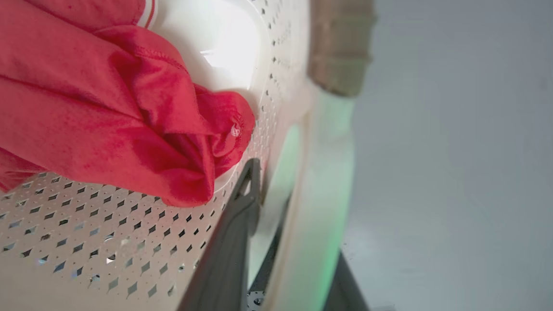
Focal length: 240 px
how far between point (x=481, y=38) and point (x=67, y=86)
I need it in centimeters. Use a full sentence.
From point (x=481, y=38) to point (x=67, y=86) it is 49.6 cm.
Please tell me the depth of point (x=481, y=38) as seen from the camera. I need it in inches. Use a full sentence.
The camera is separated from point (x=481, y=38) by 13.3 in.
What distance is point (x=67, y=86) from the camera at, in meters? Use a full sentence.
In camera coordinates, point (x=67, y=86) has a depth of 0.161 m.
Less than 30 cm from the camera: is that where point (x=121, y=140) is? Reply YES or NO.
YES.
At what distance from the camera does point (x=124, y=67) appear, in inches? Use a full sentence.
From where the picture was taken, point (x=124, y=67) is about 6.8 in away.
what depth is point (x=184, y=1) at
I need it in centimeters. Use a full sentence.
Point (x=184, y=1) has a depth from the camera of 18.4 cm.
